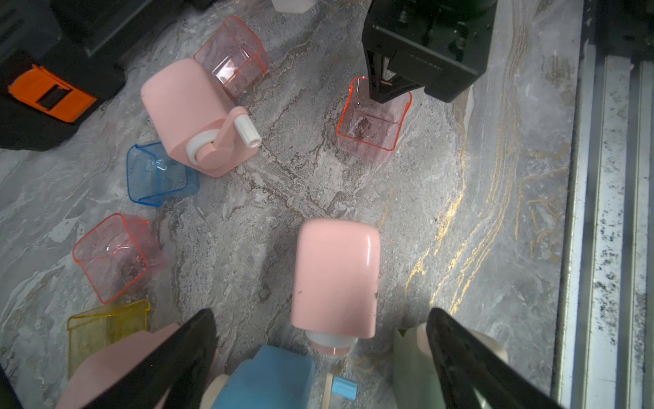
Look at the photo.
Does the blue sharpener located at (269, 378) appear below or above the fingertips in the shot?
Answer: Below.
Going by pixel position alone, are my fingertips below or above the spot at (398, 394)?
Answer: Above.
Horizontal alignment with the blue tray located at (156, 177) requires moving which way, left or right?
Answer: Left.
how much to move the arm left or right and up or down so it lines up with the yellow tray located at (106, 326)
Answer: 200 millimetres left, 110 millimetres down.
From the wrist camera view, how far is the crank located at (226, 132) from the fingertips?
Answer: 133 millimetres.
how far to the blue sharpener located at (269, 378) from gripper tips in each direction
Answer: 36 millimetres left, 88 millimetres down, 24 millimetres forward.
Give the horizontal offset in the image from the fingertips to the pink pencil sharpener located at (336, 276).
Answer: 8 millimetres right.
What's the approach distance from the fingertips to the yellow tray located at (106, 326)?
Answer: 74 millimetres.
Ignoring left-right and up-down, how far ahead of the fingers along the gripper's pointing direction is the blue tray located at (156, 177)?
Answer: 163 millimetres.
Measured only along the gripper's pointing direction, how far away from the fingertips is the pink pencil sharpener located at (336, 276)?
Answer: 41 millimetres.
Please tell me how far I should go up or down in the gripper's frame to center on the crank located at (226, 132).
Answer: 50 millimetres up.
